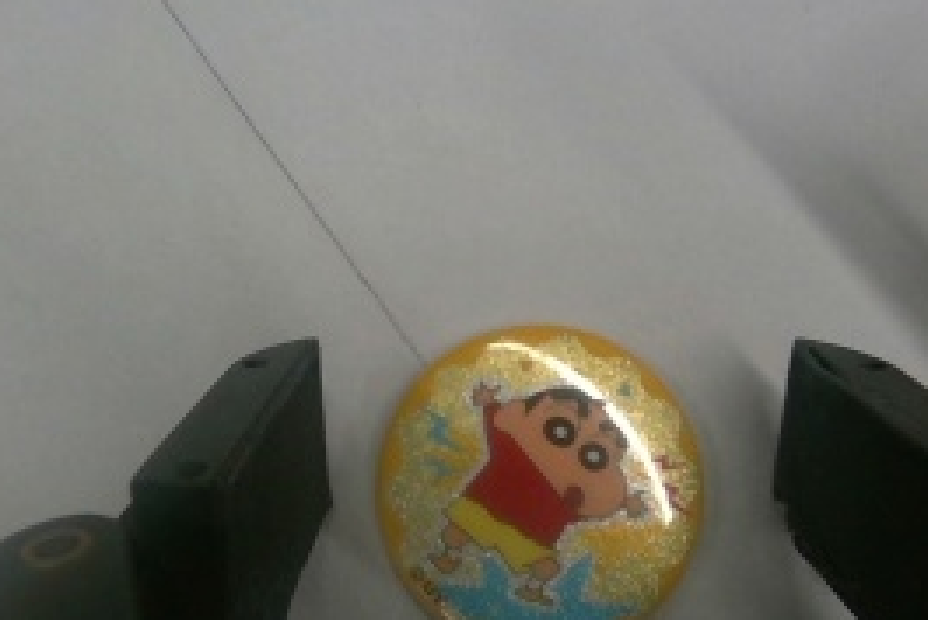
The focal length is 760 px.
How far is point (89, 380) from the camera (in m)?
0.111
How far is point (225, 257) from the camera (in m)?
0.115
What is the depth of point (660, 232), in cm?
11.5
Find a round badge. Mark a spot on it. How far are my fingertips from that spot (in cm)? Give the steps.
Where the fingertips would meet: pixel (545, 393), depth ≈ 11.2 cm
Round badge: pixel (541, 471), depth ≈ 10.1 cm
Forward = object depth - fingertip depth = 10.1 - 11.2 = -1.1 cm
Right of the fingertips ≈ -0.2 cm
Down from the fingertips ≈ 1.0 cm
Distance = sqrt(forward^2 + right^2 + down^2) = sqrt((-1.1)^2 + (-0.2)^2 + 1.0^2) = 1.5 cm
